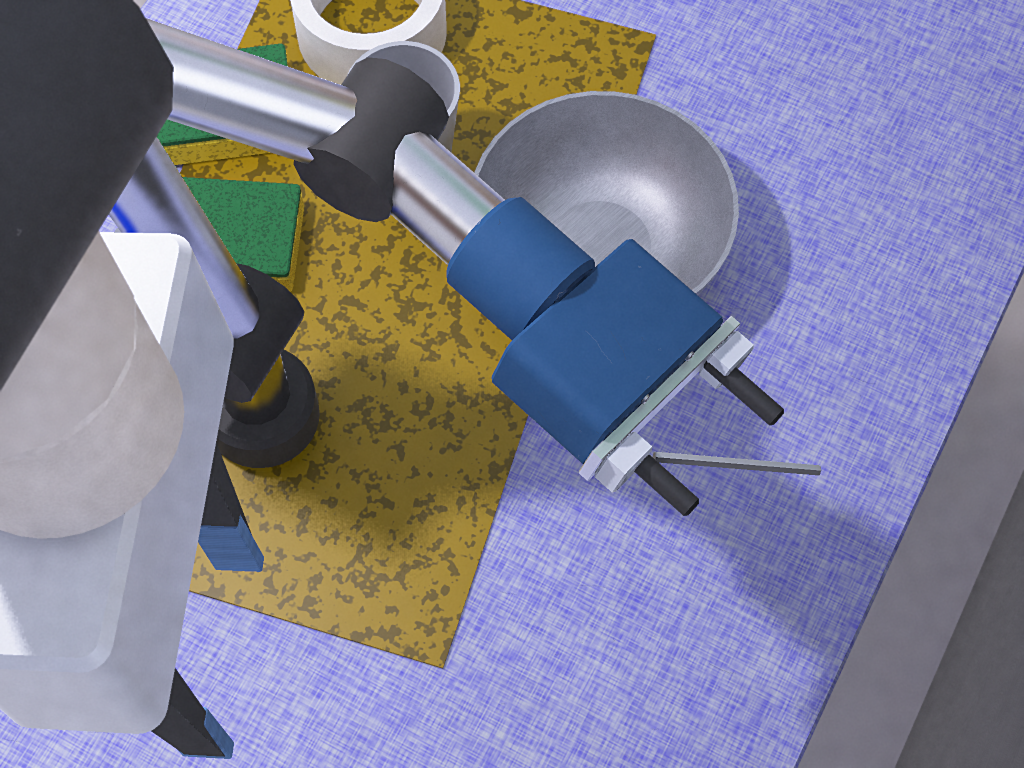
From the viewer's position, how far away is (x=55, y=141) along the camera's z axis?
0.341 m

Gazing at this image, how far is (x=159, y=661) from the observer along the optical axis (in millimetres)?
473

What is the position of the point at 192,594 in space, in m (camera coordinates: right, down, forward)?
(-0.184, 0.121, 1.001)

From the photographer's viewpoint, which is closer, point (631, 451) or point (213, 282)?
point (631, 451)

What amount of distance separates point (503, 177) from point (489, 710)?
331 millimetres

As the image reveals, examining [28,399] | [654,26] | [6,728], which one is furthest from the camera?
[654,26]

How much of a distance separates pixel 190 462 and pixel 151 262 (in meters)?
0.058

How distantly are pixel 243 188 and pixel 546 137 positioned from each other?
0.193 meters

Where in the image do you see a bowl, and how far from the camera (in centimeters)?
(621, 179), 110.9 centimeters

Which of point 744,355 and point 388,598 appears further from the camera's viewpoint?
point 388,598

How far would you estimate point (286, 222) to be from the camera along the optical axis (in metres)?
1.074

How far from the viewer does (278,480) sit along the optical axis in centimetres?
102.9

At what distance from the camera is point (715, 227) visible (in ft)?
3.507

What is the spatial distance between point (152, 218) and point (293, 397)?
0.209m

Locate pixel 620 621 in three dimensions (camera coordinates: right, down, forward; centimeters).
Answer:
(6.2, 13.6, 99.5)

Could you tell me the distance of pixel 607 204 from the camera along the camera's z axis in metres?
1.106

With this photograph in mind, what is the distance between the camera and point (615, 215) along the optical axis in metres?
1.102

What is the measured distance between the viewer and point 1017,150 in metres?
1.132
